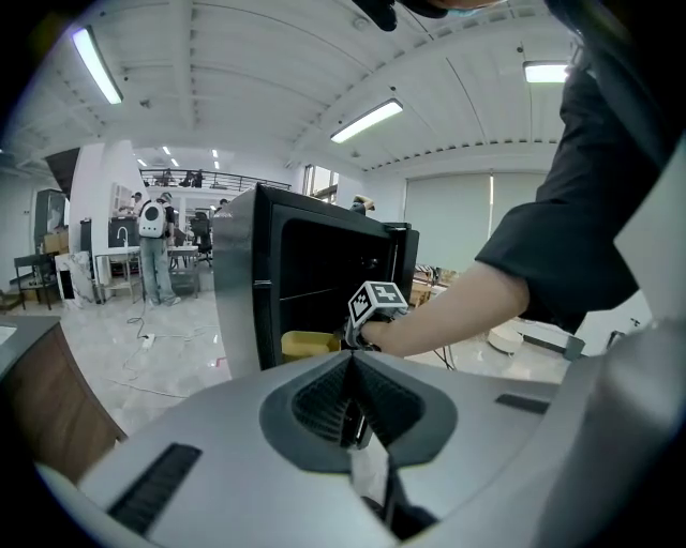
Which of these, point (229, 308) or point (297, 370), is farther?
point (229, 308)

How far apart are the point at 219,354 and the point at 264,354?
149.0 centimetres

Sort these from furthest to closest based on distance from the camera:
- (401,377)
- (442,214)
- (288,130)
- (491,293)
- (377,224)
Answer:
1. (442,214)
2. (288,130)
3. (377,224)
4. (491,293)
5. (401,377)

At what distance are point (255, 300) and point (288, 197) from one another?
0.413 ft

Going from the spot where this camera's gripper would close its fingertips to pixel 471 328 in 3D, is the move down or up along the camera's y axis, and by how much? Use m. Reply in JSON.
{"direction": "down", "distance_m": 0.024}

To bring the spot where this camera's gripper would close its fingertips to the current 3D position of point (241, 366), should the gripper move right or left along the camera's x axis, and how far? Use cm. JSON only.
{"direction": "left", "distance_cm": 21.9}

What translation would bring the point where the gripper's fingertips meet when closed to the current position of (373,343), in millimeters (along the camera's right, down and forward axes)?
(42, 73, 165)

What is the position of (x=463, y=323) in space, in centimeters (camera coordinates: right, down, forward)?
(16.3, 7.0, 19.0)

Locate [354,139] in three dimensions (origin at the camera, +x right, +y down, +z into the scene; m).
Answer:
(0.158, -2.406, 2.418)

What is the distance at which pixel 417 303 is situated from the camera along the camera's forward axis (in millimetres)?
2562

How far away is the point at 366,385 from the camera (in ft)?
0.27

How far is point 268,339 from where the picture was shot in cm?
18.7

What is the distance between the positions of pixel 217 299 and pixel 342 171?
3.87m

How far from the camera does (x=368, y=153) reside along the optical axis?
2854mm

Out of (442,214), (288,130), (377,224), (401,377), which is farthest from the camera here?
(442,214)

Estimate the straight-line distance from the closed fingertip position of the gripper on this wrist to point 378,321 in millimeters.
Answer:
183

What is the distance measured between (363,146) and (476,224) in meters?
2.49

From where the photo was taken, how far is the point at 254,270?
164mm

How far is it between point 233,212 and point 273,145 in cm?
352.0

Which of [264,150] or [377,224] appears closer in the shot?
[377,224]

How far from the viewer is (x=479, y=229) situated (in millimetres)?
2239

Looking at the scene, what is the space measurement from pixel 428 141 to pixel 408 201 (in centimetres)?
126.9

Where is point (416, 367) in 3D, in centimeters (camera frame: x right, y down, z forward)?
(3.7, 5.0, 7.4)

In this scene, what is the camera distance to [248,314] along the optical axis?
18.4 centimetres

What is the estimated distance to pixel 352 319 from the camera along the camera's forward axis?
0.30 m

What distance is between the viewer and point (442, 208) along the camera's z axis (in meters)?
2.68

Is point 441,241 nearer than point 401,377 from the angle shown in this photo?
No
